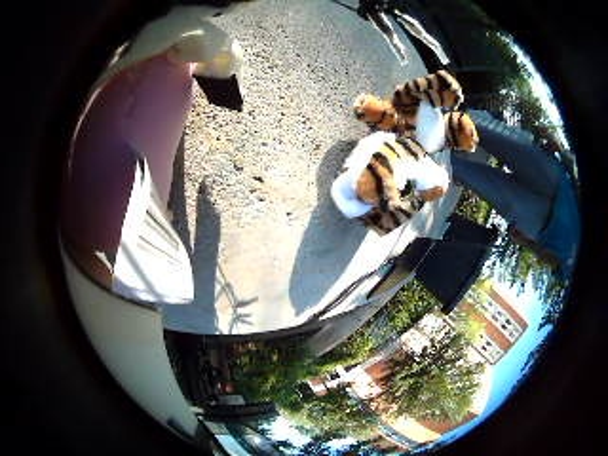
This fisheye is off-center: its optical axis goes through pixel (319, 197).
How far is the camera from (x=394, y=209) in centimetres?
10.6

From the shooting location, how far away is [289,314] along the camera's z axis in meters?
0.225

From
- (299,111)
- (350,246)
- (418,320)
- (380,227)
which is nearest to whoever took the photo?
(299,111)

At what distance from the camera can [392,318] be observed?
10.947 feet

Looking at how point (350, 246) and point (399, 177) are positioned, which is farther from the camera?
point (350, 246)

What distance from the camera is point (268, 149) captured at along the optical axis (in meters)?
0.095

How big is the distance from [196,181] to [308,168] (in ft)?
0.282

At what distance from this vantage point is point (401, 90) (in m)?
0.096

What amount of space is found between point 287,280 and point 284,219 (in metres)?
0.093

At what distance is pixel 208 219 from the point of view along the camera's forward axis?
0.305ft

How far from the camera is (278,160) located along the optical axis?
10.2 cm

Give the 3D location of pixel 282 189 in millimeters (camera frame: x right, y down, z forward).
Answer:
(-28, -17, 114)

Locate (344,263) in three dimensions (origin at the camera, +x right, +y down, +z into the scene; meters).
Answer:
(0.044, 0.084, 0.216)

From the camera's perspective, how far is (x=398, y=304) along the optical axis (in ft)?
11.108

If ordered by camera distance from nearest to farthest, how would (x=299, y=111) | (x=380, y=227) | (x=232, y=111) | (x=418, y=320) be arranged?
1. (x=232, y=111)
2. (x=299, y=111)
3. (x=380, y=227)
4. (x=418, y=320)

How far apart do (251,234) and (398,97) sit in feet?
0.613

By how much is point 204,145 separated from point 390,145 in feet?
0.431

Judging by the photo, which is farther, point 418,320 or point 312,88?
point 418,320

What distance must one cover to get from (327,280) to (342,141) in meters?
0.202

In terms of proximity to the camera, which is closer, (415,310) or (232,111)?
(232,111)

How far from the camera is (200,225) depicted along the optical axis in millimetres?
91

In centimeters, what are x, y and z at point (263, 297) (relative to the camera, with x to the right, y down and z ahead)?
(-7.2, 11.7, 16.6)
